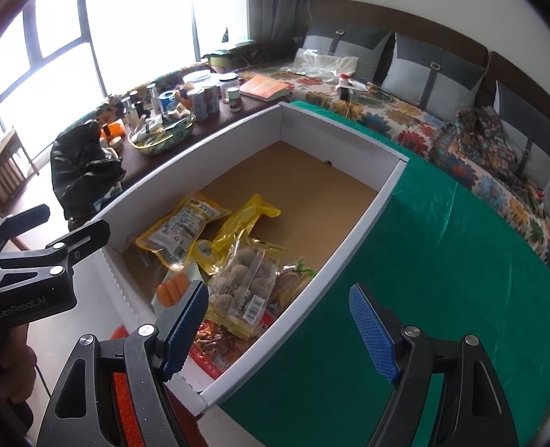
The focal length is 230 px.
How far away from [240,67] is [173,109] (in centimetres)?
89.5

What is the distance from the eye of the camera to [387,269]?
0.34 metres

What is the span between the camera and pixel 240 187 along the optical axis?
0.44 metres

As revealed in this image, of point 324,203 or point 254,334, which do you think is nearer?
point 254,334

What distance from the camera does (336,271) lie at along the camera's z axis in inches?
8.86

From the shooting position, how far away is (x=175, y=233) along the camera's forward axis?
32.9cm

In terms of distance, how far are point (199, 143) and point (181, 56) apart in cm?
328.6

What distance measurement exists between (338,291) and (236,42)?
71.76 inches

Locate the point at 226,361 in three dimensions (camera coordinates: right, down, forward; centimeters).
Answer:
(-6.1, 17.2, 24.4)

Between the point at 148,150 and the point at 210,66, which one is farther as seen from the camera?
the point at 210,66

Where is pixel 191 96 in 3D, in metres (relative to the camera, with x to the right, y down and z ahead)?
(-0.311, -0.473, 0.713)

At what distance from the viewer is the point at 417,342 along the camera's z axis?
0.06 metres

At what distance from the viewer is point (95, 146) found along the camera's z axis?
52.0 centimetres

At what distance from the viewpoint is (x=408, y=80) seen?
36.28 inches

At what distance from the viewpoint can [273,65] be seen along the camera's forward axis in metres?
1.30

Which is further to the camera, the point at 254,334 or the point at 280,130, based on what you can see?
the point at 280,130

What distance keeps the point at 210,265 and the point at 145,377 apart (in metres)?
0.27

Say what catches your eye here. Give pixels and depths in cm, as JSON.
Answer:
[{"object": "green cloth", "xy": [444, 245], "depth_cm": 36.0}]
